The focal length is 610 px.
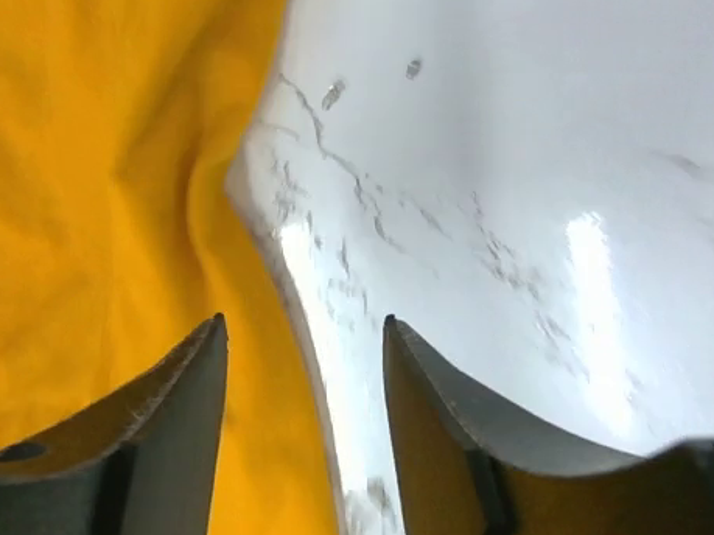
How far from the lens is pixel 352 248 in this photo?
0.672 feet

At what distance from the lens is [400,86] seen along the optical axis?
0.188 meters

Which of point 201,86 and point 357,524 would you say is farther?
point 357,524

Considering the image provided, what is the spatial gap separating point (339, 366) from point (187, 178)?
8.4cm

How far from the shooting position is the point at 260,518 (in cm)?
22.2

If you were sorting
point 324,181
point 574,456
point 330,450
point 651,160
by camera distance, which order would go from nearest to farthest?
point 574,456, point 651,160, point 324,181, point 330,450

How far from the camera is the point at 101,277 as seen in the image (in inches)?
8.47

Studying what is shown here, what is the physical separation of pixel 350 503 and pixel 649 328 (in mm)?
122

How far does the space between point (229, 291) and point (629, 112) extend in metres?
0.133

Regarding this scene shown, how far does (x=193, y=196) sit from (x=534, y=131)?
0.109 meters

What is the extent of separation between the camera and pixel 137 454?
74 millimetres

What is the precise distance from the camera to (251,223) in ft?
0.687

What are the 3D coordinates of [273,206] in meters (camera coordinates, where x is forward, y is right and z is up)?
(0.206, -0.029, 0.021)

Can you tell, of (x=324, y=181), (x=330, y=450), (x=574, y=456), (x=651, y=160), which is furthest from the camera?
(x=330, y=450)

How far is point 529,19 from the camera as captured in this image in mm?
176

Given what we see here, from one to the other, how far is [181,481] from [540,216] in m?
0.136

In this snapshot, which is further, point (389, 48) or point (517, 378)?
point (517, 378)

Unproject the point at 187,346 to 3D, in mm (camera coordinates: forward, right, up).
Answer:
(124, -35, -16)

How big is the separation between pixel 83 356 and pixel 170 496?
0.155 m

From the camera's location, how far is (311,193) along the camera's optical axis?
202 millimetres

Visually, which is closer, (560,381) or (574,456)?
(574,456)

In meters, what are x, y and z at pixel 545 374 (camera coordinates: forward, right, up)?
(0.204, 0.061, -0.035)

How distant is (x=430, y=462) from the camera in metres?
0.096
